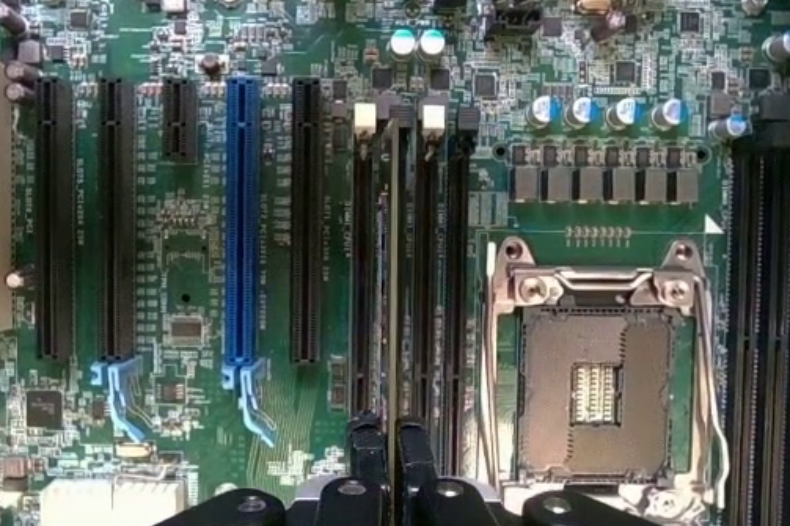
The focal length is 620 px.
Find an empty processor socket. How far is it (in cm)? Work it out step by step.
Pixel: (596, 385)
Opposite edges: (594, 478), (597, 307)
Span in the image = √((597 - 594)² + (478 - 307)²) = 171 px
Real span ≈ 5.7 cm
Depth = focal length · real span / span in the image = 620 · 5.7 / 171 = 20.7 cm
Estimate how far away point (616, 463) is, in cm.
20.3
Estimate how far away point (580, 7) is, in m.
0.199
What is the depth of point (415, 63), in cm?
20.1
